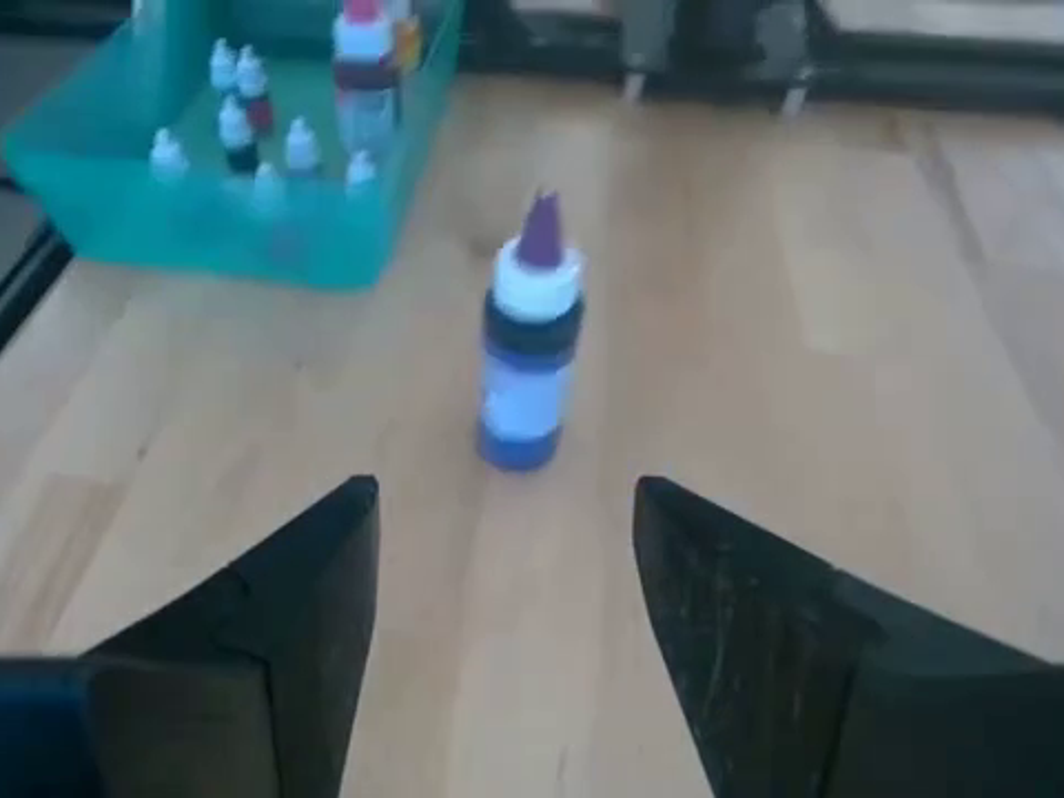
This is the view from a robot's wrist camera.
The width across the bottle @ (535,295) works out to 33 millimetres.
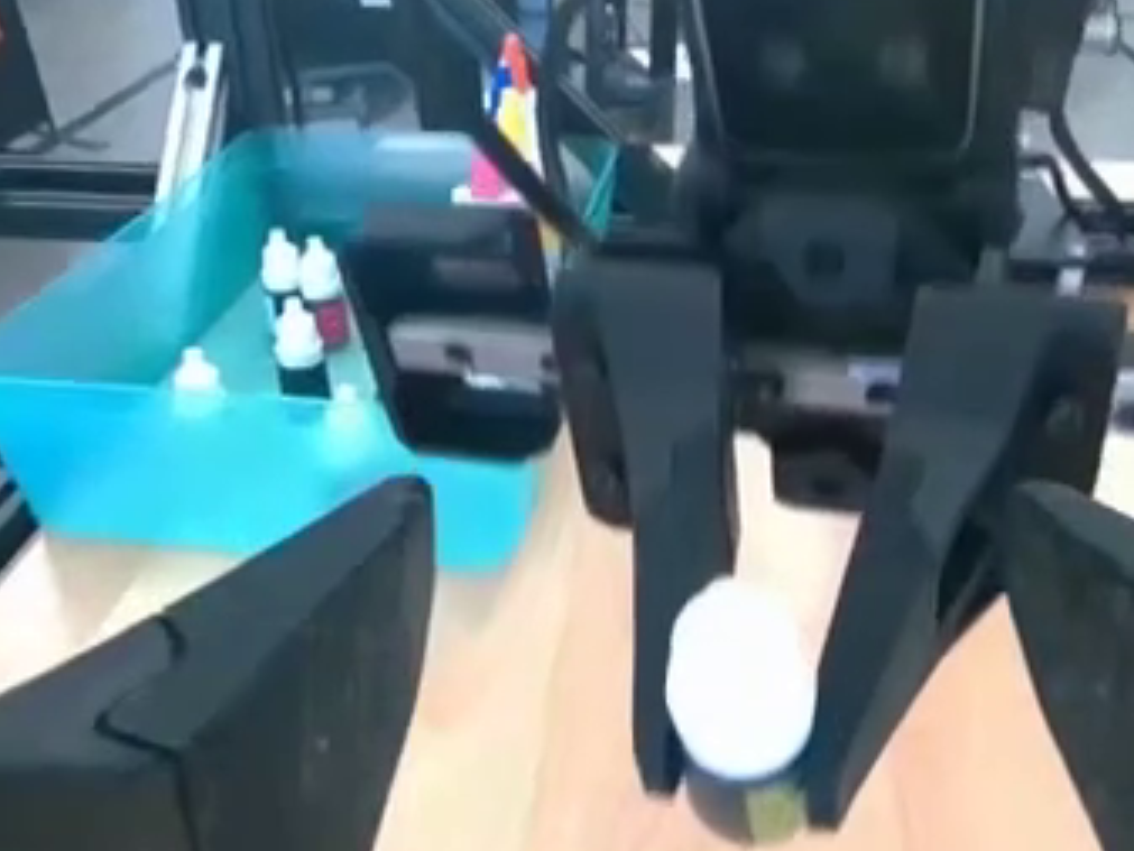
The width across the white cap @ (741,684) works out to 19 millimetres.
